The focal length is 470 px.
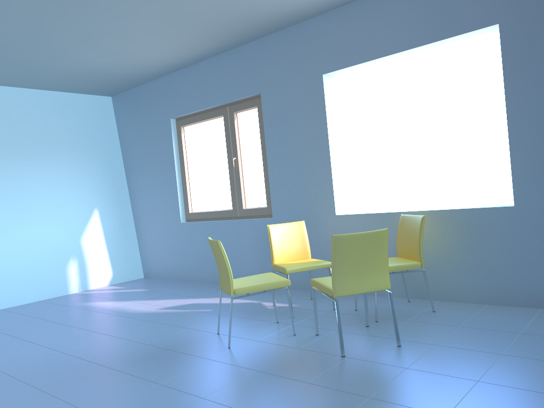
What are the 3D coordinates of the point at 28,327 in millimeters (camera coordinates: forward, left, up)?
(4133, 2137, -1084)

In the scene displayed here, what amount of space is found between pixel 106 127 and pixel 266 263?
3112mm

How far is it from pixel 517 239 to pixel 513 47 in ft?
4.31

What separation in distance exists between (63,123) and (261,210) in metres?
2.90

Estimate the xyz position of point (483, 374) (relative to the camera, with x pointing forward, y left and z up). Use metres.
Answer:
(2.27, -1.02, -0.82)

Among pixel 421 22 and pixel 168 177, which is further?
pixel 168 177

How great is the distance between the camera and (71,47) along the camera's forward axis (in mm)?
4386

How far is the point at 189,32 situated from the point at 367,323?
2977mm

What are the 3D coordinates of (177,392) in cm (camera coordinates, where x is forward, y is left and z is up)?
(241, 48, -96)

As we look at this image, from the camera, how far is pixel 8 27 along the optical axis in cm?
379

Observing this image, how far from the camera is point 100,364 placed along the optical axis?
2.95m

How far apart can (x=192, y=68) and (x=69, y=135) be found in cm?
188

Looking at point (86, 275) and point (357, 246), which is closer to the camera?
point (357, 246)

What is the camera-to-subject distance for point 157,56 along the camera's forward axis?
4917 mm

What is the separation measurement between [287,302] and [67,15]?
9.64 feet

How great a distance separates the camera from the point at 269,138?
15.4ft

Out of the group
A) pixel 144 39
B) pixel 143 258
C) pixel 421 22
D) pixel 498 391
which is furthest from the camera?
pixel 143 258

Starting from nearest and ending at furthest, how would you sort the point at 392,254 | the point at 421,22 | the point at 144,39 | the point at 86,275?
the point at 421,22, the point at 392,254, the point at 144,39, the point at 86,275

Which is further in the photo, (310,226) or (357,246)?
(310,226)

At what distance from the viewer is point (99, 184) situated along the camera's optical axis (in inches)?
240

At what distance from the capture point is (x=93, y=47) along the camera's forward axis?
4.46m

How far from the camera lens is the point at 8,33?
3925mm

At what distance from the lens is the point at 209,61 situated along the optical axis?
5.17 metres
